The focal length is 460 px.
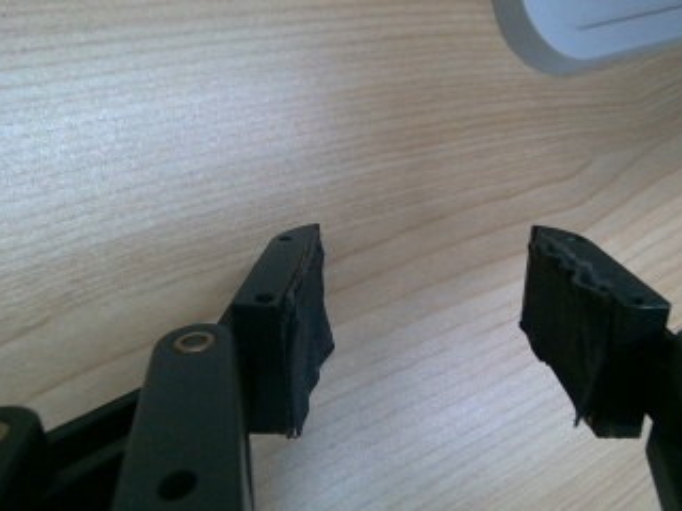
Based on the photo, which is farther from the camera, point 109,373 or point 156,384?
point 109,373

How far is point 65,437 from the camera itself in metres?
0.07

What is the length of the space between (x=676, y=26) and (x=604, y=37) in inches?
1.37

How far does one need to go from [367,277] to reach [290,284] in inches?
1.95

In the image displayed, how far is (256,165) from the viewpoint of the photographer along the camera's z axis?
11.8 centimetres

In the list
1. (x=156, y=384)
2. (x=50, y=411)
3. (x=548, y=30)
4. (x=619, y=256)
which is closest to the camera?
(x=156, y=384)

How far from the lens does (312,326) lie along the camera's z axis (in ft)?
0.30

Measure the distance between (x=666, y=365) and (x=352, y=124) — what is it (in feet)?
0.30

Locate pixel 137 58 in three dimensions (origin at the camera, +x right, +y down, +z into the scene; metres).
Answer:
(-0.046, -0.045, 0.110)

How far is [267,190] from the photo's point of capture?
119 millimetres

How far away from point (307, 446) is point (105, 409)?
6.4cm

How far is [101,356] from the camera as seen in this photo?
0.11 m

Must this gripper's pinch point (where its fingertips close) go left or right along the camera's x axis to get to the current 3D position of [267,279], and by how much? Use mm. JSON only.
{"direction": "left", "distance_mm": 32}

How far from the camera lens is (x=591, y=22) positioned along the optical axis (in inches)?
5.51

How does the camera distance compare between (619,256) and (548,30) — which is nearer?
(548,30)

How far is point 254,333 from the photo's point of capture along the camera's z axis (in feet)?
0.25

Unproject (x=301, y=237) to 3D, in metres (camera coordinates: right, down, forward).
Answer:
(-0.008, -0.004, 0.101)

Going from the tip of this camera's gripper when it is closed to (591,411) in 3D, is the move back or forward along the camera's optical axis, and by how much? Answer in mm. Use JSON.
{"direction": "back", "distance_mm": 35}

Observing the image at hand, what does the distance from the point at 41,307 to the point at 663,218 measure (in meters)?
0.20

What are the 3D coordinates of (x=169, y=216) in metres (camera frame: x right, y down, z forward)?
(-0.040, -0.009, 0.112)

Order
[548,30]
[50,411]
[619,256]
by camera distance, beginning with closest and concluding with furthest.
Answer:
[50,411], [548,30], [619,256]

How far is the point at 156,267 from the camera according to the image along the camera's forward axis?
0.11 meters

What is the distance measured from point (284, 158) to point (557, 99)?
0.09 metres

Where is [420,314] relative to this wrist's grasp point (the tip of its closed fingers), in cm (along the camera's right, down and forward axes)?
(0.4, 1.5, 2.2)

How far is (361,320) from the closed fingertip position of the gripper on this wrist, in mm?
27

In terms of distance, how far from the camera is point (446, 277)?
135 millimetres

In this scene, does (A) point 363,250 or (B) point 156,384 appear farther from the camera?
(A) point 363,250
